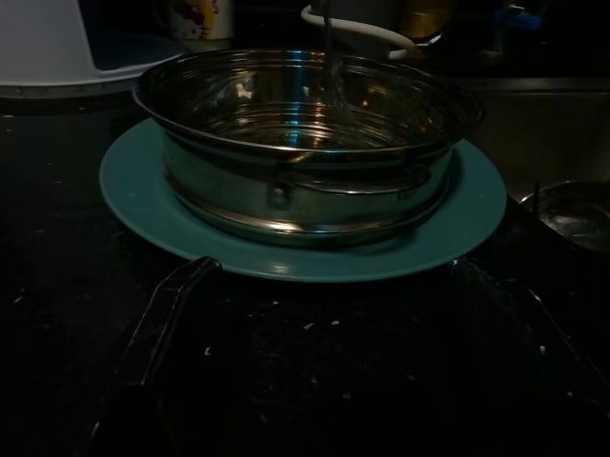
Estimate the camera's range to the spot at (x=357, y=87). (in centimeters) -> 25.1 cm
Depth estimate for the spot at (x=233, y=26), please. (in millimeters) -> 490 mm
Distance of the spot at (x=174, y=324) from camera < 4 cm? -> No
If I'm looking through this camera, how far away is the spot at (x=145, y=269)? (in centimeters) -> 16.7 cm
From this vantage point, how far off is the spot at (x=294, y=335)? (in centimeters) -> 14.4 cm
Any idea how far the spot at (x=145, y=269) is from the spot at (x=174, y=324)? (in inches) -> 4.1 in
